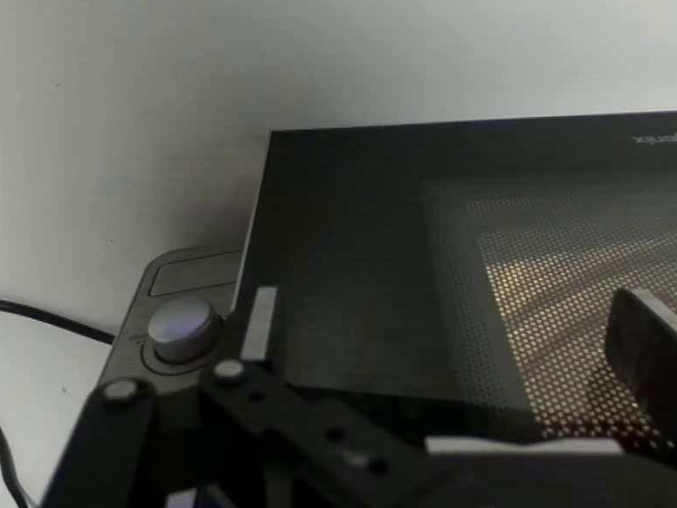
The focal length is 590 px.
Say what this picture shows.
It shows a close view of a microwave's dark front and control knob, with parts of a black gripper in the foreground.

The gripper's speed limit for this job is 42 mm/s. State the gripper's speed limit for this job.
The gripper's speed limit for this job is 42 mm/s.

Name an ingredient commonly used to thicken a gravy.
Cornstarch or flour.

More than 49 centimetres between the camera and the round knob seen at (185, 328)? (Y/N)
N

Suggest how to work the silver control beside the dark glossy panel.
Grip its sides and turn gently.

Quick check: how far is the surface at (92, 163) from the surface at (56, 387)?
approx. 19.2 centimetres

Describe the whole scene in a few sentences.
A microwave with a dark glossy front and a mesh window sits against a pale, plain surface, with a grey control panel and a silver knob to its left. Dark gripper parts cover much of the bottom of the view and reach in at the right edge. A black cable runs across the pale surface on the far left.

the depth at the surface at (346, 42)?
approx. 27.5 centimetres

